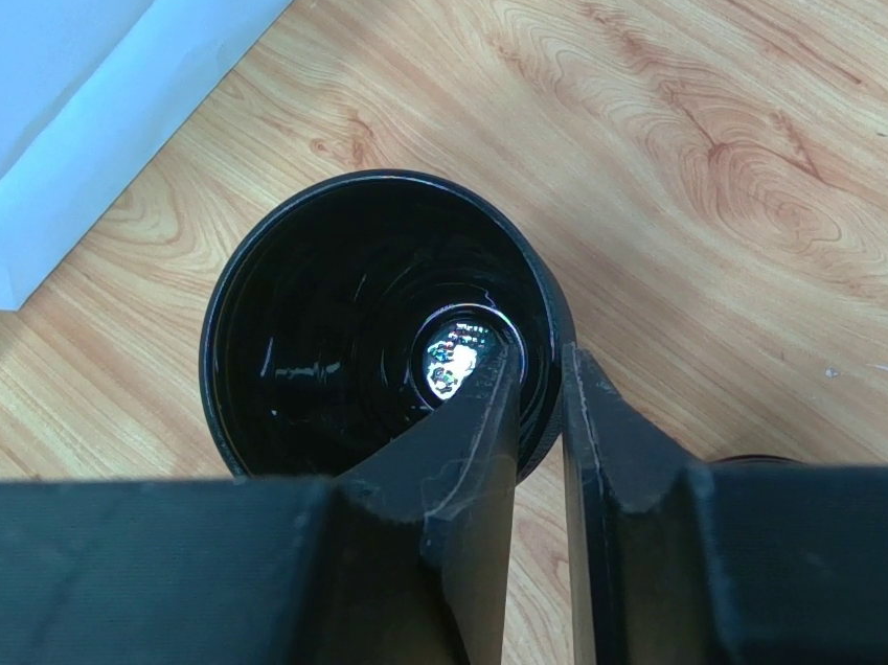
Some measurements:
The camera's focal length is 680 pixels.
Operator: How far left or right of the fingertips is the white paper bag located at <71, 20> (millimetres)? Use a full sentence.
Robot: Lining my fingers up with the white paper bag located at <71, 20> takes a sideways move of 171 mm left.
Operator: How far ahead along the tool axis is the taller black cup located at <387, 279> from the TCP (millimetres)? Use a full sentence.
Robot: The approach-axis offset between the TCP and the taller black cup located at <387, 279> is 48 mm.
Operator: Does reaching the taller black cup located at <387, 279> mean moving the hand left or right? Use a full sentence.
Robot: Aligning the TCP with the taller black cup located at <387, 279> requires a shift to the left.
Operator: How far away does the white paper bag located at <71, 20> sit from the point where this was shot (millimetres)? Use a full sentence.
Robot: The white paper bag located at <71, 20> is at a depth of 244 mm.
